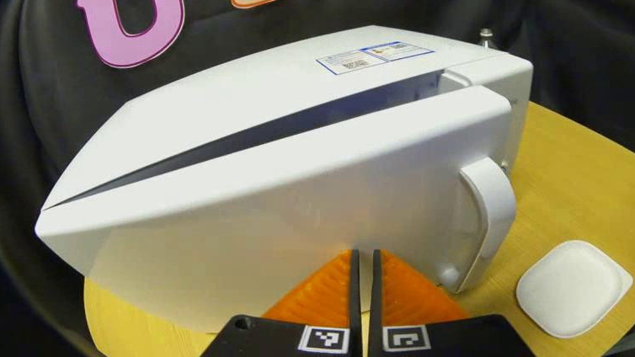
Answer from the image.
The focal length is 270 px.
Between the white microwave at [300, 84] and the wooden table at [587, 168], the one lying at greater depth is the wooden table.
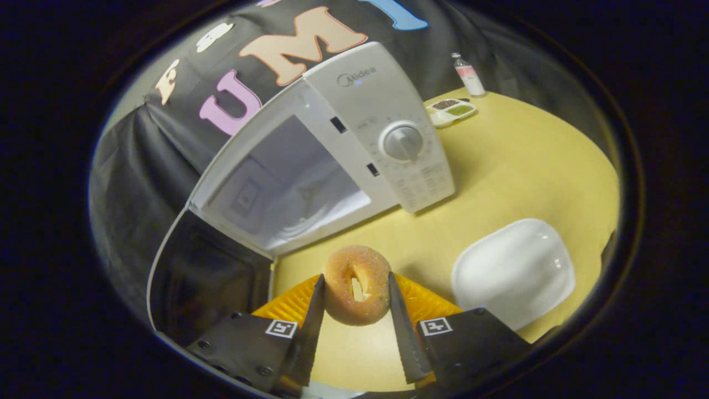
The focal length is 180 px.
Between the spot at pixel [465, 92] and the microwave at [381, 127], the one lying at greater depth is the spot at pixel [465, 92].
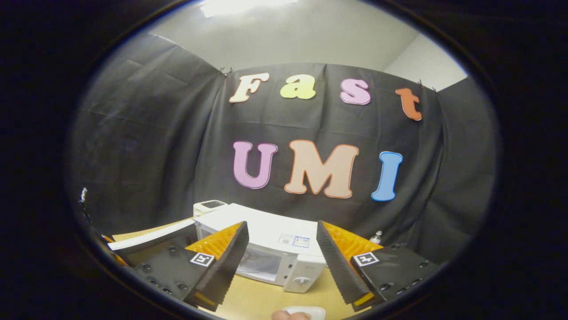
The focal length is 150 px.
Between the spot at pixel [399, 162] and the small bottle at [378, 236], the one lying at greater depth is the spot at pixel [399, 162].
